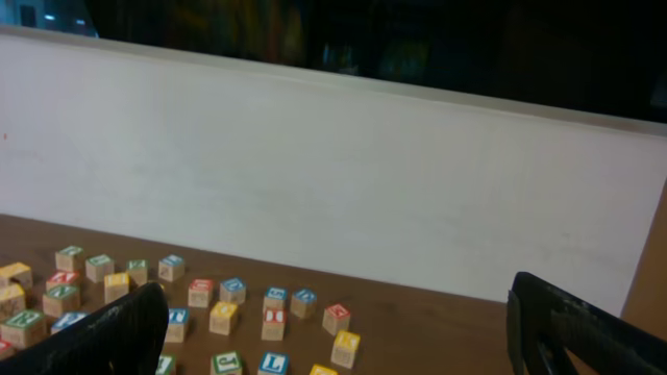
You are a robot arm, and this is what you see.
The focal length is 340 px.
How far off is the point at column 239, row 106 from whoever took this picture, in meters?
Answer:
0.61 m
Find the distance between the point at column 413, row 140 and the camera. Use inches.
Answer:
24 in
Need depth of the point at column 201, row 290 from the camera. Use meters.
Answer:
0.51 m
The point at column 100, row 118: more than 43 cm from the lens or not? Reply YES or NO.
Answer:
YES
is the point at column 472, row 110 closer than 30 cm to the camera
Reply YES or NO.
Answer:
NO
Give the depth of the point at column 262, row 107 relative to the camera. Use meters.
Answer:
0.61 m
